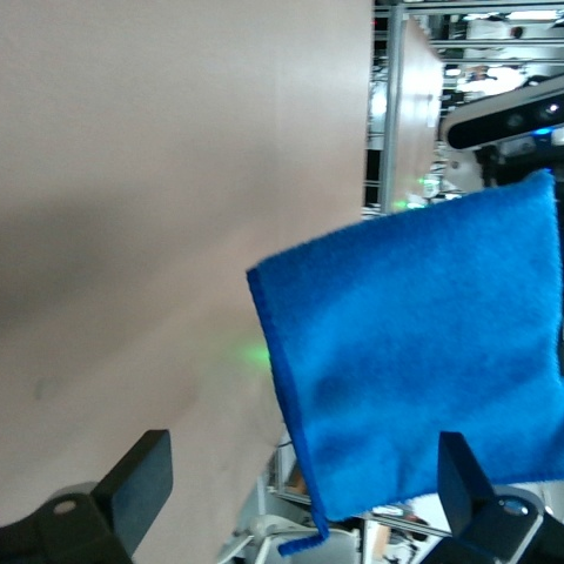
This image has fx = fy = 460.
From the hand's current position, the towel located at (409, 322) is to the right.
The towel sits 199 mm from the camera.
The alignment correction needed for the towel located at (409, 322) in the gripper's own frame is 43 mm to the right and 44 mm up.
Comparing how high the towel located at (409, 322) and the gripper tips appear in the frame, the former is higher.
